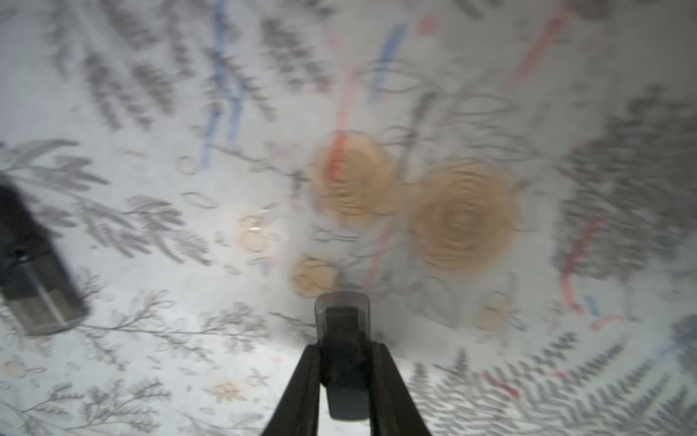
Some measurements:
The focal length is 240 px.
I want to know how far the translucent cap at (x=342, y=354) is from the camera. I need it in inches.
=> 3.4 in, roughly.
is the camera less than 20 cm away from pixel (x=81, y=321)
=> yes
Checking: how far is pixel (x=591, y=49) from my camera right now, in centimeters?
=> Looks like 7.2 cm.
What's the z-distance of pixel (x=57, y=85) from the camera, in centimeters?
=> 7.6 cm.
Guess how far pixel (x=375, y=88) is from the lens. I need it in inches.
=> Somewhere near 3.0 in.
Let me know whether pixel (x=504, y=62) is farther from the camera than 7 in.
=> no
